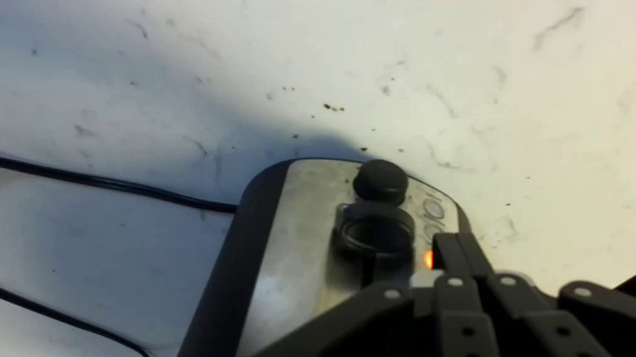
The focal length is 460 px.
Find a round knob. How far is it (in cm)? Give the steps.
Location: (381, 180)
Edges: (355, 176), (407, 186)
Size in the image = √((407 - 355)² + (186 - 176)²) = 53 px
Real size ≈ 2.7 cm
Depth = focal length × real size / size in the image = 460 × 2.7 / 53 = 23.4 cm
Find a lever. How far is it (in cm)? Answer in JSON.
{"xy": [377, 232], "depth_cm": 21.2}
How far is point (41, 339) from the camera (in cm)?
41.9
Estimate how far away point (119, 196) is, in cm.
30.6
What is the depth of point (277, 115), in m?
0.26
